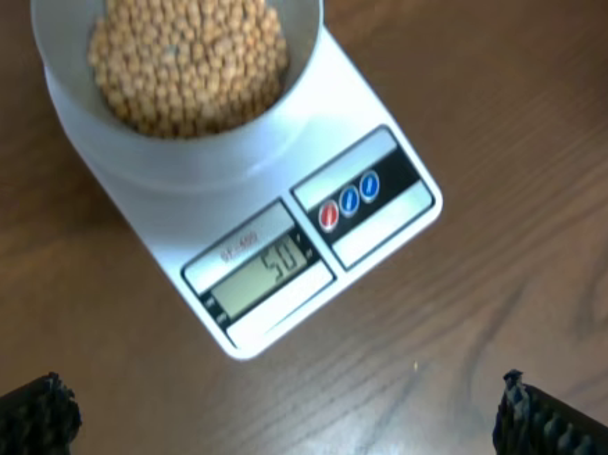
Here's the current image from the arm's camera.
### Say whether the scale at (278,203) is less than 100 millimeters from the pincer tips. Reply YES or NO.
NO

